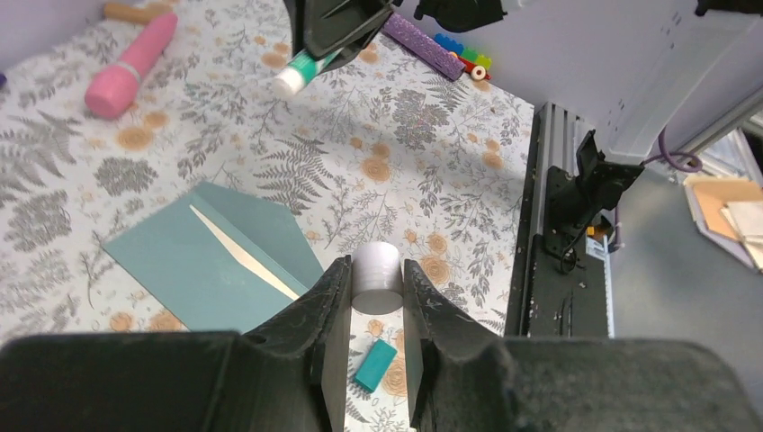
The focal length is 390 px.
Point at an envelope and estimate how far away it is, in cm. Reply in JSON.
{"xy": [198, 261], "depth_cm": 41.7}
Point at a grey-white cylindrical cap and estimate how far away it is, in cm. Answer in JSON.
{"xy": [376, 278], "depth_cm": 13.5}
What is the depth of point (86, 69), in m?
0.516
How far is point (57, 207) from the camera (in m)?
0.405
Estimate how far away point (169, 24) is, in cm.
58.6
